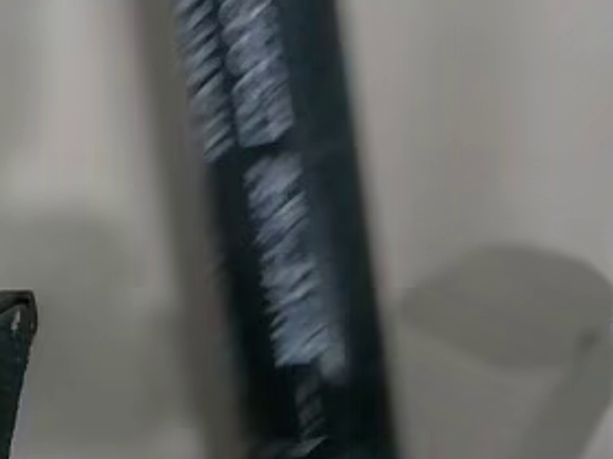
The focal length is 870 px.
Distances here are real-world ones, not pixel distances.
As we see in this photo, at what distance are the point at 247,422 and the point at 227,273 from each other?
17mm

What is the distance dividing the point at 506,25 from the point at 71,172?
55 millimetres

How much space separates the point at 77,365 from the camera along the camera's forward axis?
0.106 m

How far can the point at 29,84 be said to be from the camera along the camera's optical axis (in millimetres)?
102

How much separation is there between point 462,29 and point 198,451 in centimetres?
6.1

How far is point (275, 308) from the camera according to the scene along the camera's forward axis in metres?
0.090

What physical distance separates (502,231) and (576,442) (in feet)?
0.095

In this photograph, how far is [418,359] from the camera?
11.0 centimetres

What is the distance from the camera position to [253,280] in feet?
0.296

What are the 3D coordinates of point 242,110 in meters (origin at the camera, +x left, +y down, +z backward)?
(0.006, -0.012, -0.086)

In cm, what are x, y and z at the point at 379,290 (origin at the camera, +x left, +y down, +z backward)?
(-0.8, 0.7, -9.4)

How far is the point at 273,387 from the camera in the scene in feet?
0.303

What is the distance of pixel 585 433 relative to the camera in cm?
11.1

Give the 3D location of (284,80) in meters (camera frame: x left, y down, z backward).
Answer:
(0.002, -0.015, -0.086)

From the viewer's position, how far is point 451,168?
0.353ft

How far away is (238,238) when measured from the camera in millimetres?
90

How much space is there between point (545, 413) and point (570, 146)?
0.034 metres
